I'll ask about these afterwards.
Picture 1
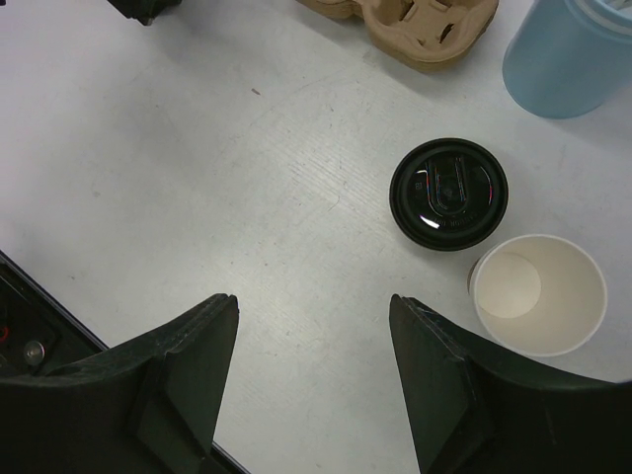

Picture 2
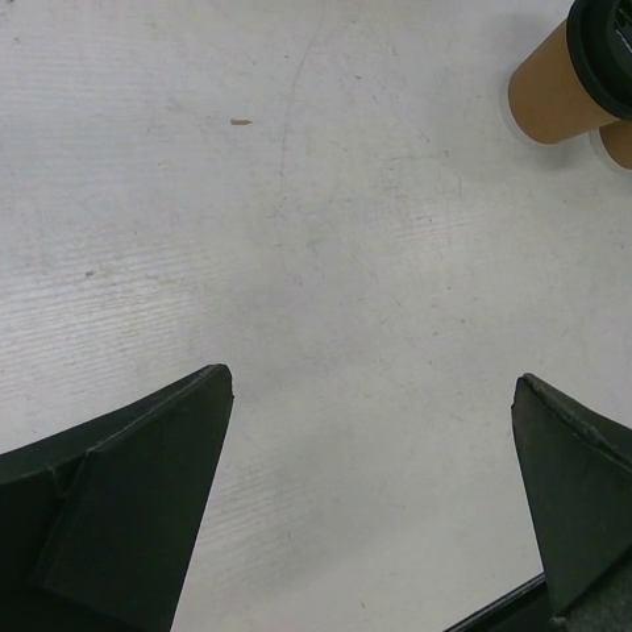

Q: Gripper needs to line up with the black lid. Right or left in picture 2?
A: Right
